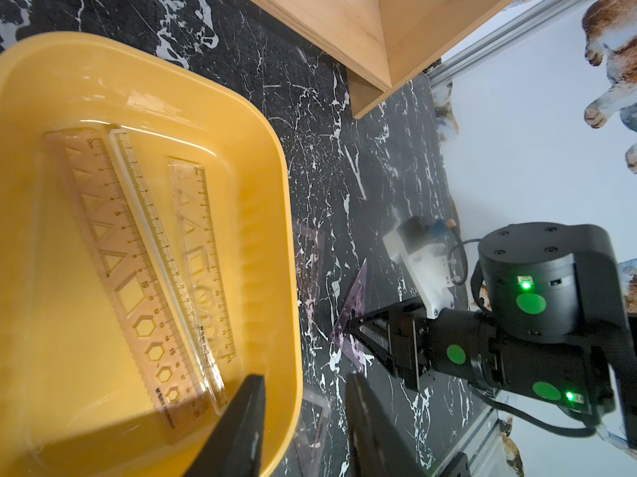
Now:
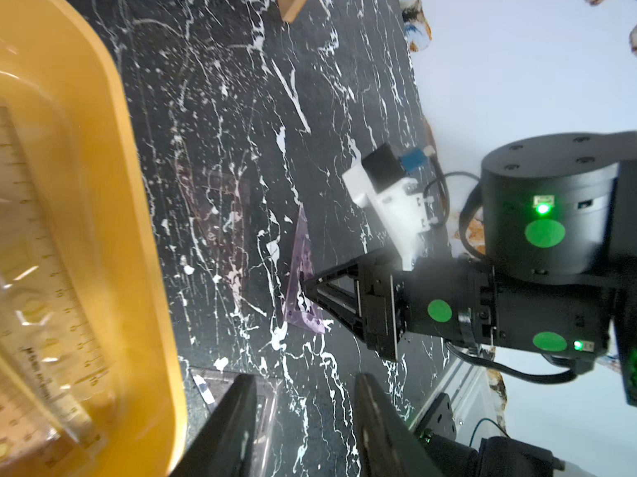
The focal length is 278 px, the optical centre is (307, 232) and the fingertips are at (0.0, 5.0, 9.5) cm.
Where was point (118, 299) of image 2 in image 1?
[247, 305]
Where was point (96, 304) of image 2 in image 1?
[233, 306]
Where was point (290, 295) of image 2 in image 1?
[344, 328]
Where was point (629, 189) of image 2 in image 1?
[586, 271]
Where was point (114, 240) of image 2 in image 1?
[256, 263]
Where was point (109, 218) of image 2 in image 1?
[254, 248]
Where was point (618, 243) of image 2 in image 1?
[589, 311]
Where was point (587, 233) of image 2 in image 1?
[563, 303]
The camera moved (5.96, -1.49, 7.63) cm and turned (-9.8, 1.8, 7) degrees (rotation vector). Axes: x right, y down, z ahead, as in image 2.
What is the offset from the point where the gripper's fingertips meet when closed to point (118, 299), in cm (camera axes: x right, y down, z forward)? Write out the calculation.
Same point in image 1: (247, 305)
Lens distortion: small
Corrected for the turn = (247, 305) rotated by (9.8, -1.8, -7) degrees = (246, 263)
Disparity in x = 246 - 118 = 128 px
Pixels from centre = 246 - 307 = -61 px
Depth = (focal length * move right - pixels from centre * move ahead) / disparity = (278 * 5.96 - (-61) * 7.63) / 128 = (1656.88 - (-465.43)) / 128 = 2122.31 / 128 = 16.6 cm
Right of the camera ~ -11.3 cm
Down from the camera ~ 3.8 cm
From the fingertips = (right, down, depth) - fingertips = (-11.3, 3.8, 16.6) - (0.0, 5.0, 9.5) = (-11.3, -1.2, 7.1) cm
Between the fingers? no
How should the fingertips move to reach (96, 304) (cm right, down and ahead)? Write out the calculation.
Same point in image 1: (233, 306)
Lens distortion: small
Corrected for the turn = (233, 306) rotated by (9.8, -1.8, -7) degrees = (233, 266)
Disparity in x = 233 - 96 = 137 px
Pixels from centre = 233 - 307 = -74 px
Depth = (focal length * move right - pixels from centre * move ahead) / disparity = (278 * 5.96 - (-74) * 7.63) / 137 = (1656.88 - (-564.62)) / 137 = 2221.5 / 137 = 16.2 cm
Right of the camera ~ -12.3 cm
Down from the camera ~ 4.0 cm
From the fingertips = (right, down, depth) - fingertips = (-12.3, 4.0, 16.2) - (0.0, 5.0, 9.5) = (-12.3, -1.0, 6.7) cm
Between the fingers? no
